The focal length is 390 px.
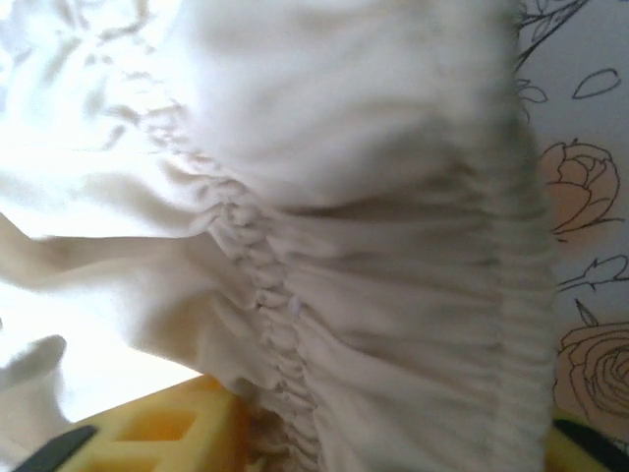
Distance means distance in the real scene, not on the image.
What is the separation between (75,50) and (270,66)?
0.09 m

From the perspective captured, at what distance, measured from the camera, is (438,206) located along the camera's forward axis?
80 mm

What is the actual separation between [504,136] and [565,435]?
0.05m

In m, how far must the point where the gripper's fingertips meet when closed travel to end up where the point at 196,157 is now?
0.07

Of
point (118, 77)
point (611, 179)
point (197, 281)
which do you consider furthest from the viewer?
point (118, 77)

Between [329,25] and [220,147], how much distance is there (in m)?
0.04

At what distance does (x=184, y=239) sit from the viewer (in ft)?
0.34

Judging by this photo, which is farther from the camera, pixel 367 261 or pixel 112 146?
pixel 112 146

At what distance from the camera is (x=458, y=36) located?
0.252ft

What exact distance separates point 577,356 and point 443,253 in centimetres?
3.4

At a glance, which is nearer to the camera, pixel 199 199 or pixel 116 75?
pixel 199 199

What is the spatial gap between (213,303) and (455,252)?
0.06m

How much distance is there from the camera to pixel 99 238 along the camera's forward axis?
121 millimetres

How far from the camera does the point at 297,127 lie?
0.09 metres

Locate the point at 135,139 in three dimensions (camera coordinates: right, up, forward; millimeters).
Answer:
(-56, 30, 118)

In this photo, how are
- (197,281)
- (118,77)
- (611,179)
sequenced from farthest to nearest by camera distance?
(118,77) → (197,281) → (611,179)

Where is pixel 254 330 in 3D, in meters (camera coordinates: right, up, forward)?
(-0.015, -0.022, 0.090)

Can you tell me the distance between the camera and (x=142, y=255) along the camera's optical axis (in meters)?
0.11

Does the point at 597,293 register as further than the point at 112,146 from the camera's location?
No

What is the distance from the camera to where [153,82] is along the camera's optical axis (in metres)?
0.12

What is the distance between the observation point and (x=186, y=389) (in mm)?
76

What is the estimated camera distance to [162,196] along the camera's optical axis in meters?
0.11

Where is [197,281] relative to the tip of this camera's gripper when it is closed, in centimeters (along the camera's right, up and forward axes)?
(-3.2, 2.4, 0.5)

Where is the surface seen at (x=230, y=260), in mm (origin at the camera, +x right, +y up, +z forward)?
(-22, -6, 97)

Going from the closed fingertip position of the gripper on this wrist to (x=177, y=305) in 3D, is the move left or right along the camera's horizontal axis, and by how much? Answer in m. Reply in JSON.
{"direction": "left", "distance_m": 0.038}

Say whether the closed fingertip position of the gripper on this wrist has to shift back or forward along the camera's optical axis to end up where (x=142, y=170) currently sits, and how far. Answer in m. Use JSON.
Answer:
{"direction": "forward", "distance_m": 0.021}
